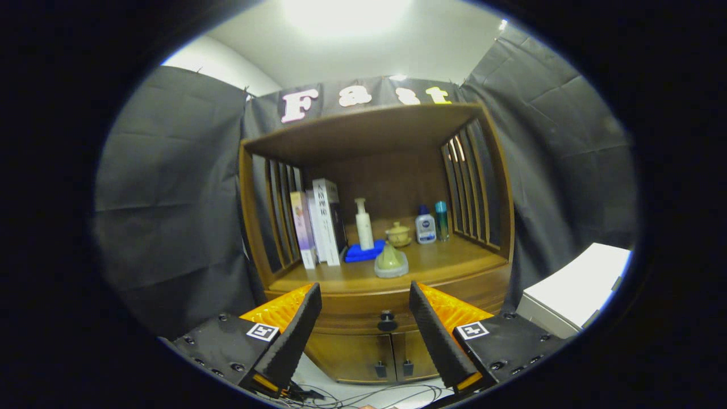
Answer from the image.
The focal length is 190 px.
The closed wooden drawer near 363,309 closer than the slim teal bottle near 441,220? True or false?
True

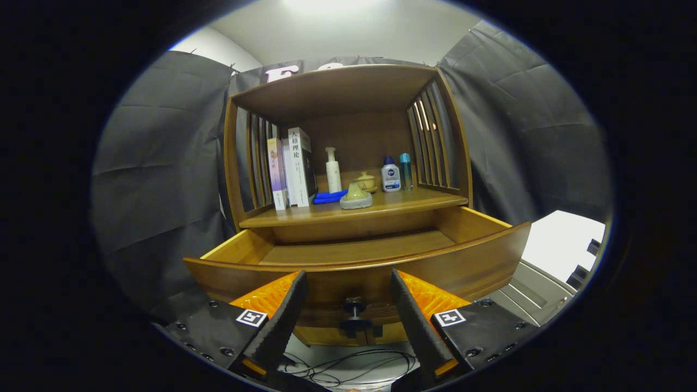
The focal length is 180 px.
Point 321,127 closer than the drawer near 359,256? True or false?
False

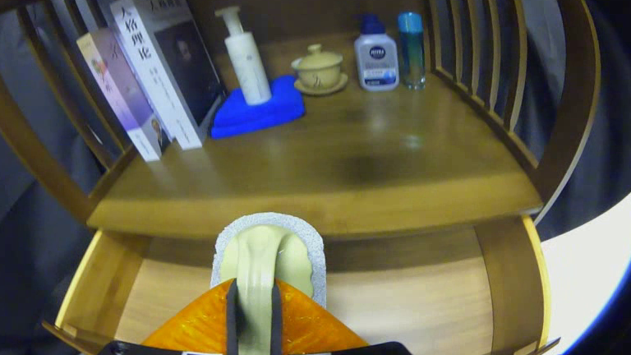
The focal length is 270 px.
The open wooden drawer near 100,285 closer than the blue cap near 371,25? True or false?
True

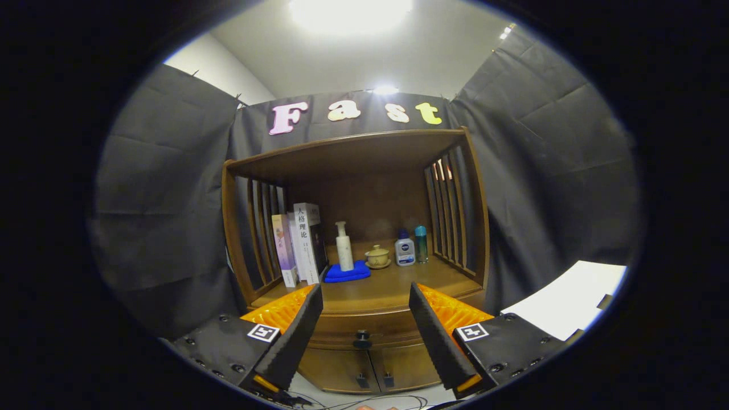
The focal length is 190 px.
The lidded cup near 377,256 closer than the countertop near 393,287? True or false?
False

